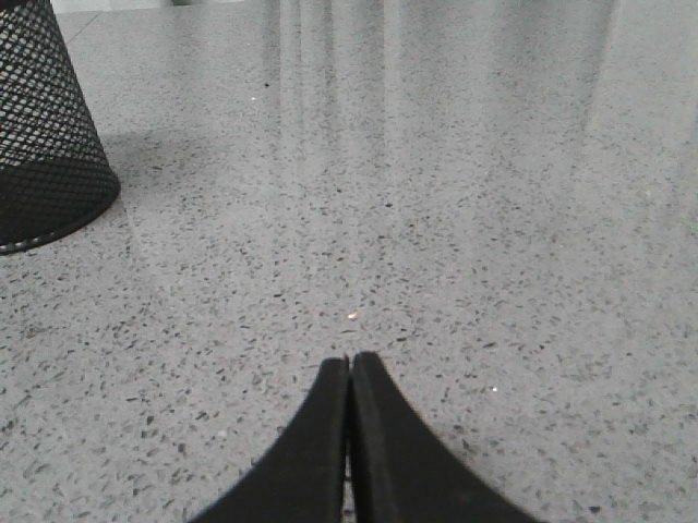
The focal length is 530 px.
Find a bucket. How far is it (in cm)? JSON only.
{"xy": [44, 143], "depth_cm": 22.4}
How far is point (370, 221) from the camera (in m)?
0.233
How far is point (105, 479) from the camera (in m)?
0.143
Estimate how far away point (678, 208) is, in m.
0.229
